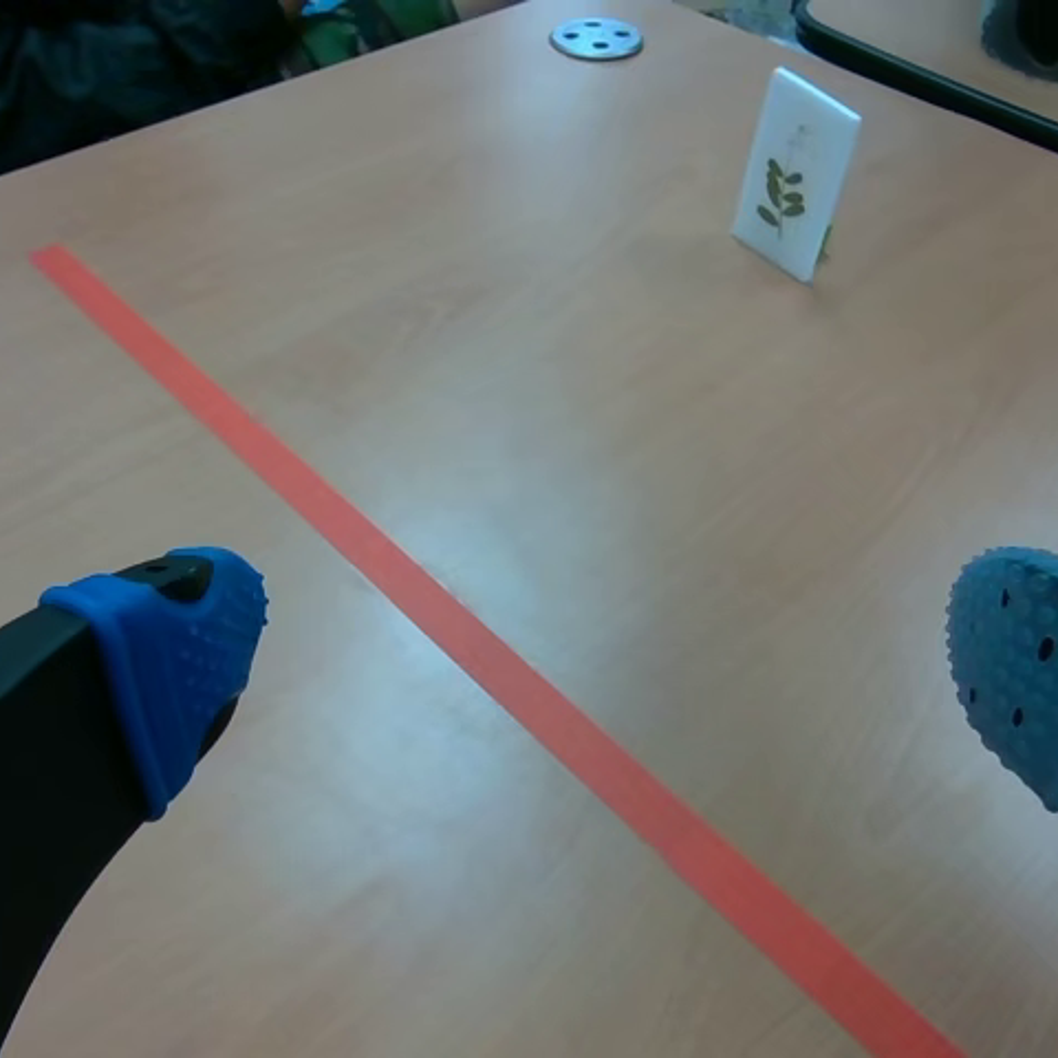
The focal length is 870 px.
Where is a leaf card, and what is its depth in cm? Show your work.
Location: (796, 144)
Edges: (769, 259), (818, 90)
Size in pixels = sqrt((818 - 769)^2 + (259 - 90)^2) = 176 px
Real size: about 9.1 cm
Depth = focal length * real size / size in pixels = 870 * 9.1 / 176 = 45.0 cm
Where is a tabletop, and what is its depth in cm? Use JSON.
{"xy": [488, 375], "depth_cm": 43.0}
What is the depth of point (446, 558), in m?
0.360
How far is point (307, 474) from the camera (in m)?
0.386
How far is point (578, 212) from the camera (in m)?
0.524
